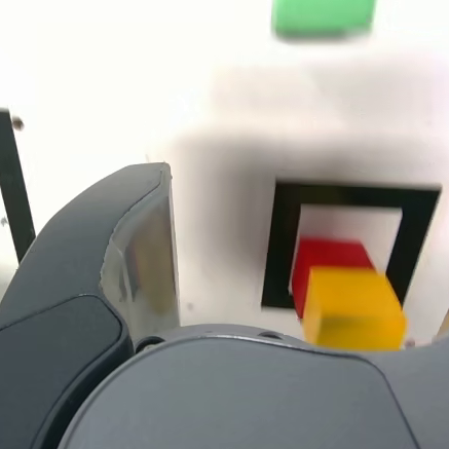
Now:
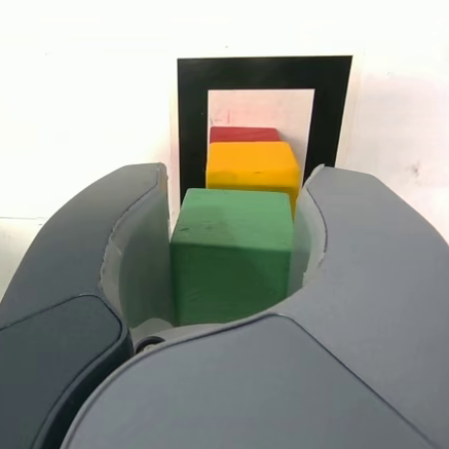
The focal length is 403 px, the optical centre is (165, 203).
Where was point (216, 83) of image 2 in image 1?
[309, 199]
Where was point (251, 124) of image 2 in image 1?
[337, 236]
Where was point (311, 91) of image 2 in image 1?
[397, 213]
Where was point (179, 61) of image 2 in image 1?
[277, 180]
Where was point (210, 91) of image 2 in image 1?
[302, 206]
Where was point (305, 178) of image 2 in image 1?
hidden
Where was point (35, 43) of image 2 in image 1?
[142, 158]
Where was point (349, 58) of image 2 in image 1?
[437, 192]
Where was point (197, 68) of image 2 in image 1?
[293, 186]
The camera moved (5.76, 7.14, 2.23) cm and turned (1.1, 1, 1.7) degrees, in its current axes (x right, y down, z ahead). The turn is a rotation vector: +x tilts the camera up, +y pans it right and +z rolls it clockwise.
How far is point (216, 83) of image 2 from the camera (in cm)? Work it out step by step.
Match in image 1: (309, 199)
Lens distortion: small
Without the rotation = (309, 199) rotated by (-1.1, -1, -1.7) degrees = (301, 203)
Parallax in y = 203 - 83 = 120 px
Pixels from centre = 203 - 203 = 0 px
Depth = (focal length · move down - pixels from centre · move ahead) / parallax = (403 · 7.14 - 0 · 2.23) / 120 = (2877.42 - 0) / 120 = 2877.42 / 120 = 24.0 cm
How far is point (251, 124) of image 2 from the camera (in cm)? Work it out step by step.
Match in image 1: (337, 236)
Lens distortion: small
Without the rotation = (337, 236) rotated by (-1.1, -1, -1.7) degrees = (330, 239)
Parallax in y = 239 - 124 = 115 px
Pixels from centre = 239 - 203 = 36 px
Depth = (focal length · move down - pixels from centre · move ahead) / parallax = (403 · 7.14 - 36 · 2.23) / 115 = (2877.42 - 80.28) / 115 = 2797.14 / 115 = 24.3 cm
